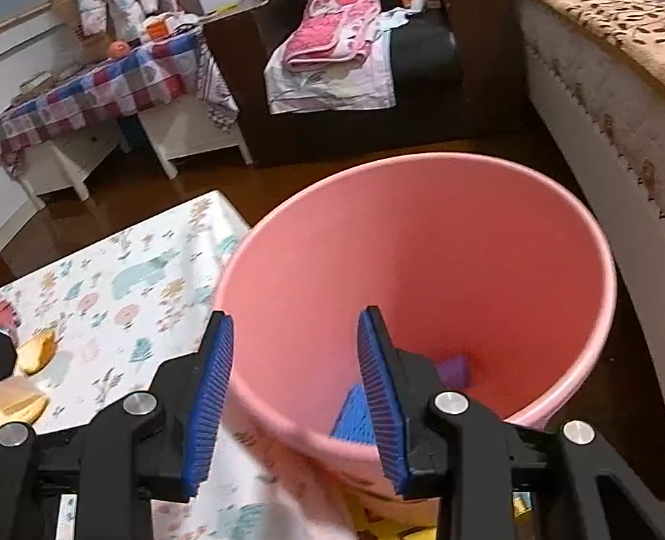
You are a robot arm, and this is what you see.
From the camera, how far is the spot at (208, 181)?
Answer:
Maybe 1.55 m.
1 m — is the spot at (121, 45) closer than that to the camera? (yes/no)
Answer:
no
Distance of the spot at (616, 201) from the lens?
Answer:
Looks like 0.63 m.
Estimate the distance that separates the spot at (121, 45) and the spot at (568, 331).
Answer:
That's roughly 1.62 m.
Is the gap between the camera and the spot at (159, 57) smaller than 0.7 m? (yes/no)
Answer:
no
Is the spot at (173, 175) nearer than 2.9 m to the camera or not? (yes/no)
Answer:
yes
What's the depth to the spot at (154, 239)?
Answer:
That's 0.38 m.
